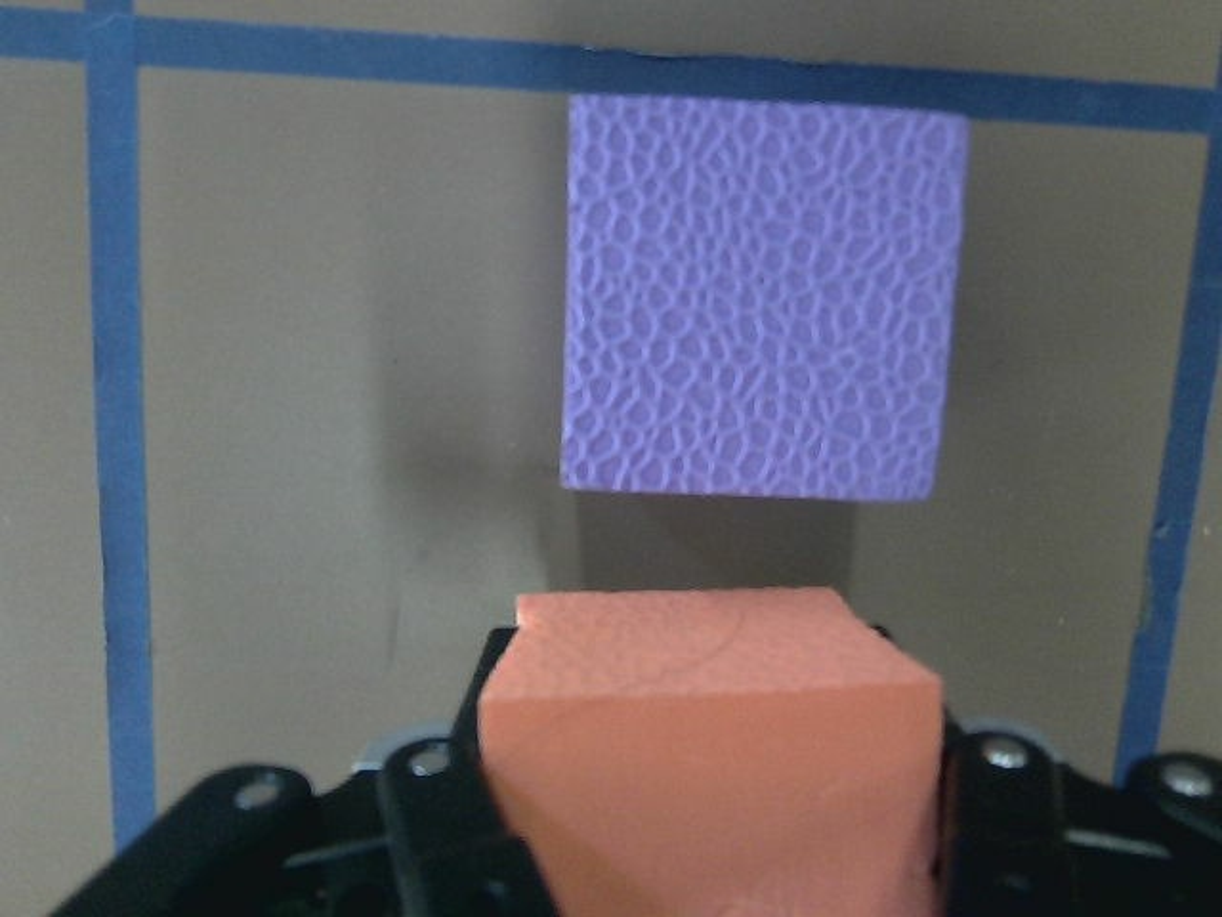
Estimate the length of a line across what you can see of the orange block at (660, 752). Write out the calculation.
True span ≈ 5.8 cm
Edges: (484, 752), (938, 752)
Span in the image = 938 − 484 = 454 px
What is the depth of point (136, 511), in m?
0.198
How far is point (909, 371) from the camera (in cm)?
13.7
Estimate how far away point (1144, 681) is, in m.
0.219
